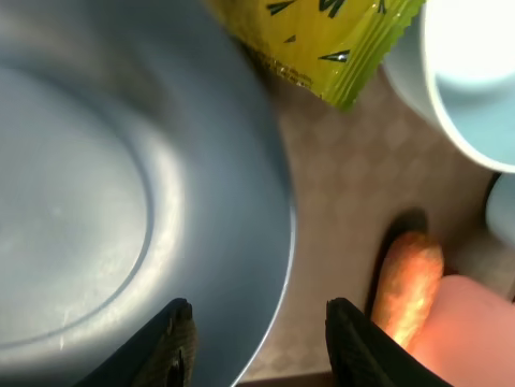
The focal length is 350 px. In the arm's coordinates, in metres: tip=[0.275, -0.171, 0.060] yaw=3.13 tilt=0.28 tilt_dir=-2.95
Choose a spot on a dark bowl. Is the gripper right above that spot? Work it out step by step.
Dark bowl: at (50, 194)
Going straight down, the gripper lands at: (221, 234)
Gap right in the image ≈ -0.063 m
Gap up in the image ≈ 0.015 m
Image right, in the arm's axes = (cos(yaw), sin(yaw)) = (cos(3.13), sin(3.13)) = (-1.000, 0.012)
Image up, in the arm's axes = (-sin(yaw), cos(yaw)) = (-0.012, -1.000)
Move = gap right × image right + gap up × image up = -0.063 × (-1.000, 0.012) + 0.015 × (-0.012, -1.000) = (0.063, -0.016) m
Target = tip + move = (0.275, -0.171) + (0.063, -0.016) = (0.338, -0.187) m
Length of the move = √(0.063² + (-0.016)²) = 0.065 m
Lined up (within 0.02 m)? 0.065 ≥ 0.02, so no
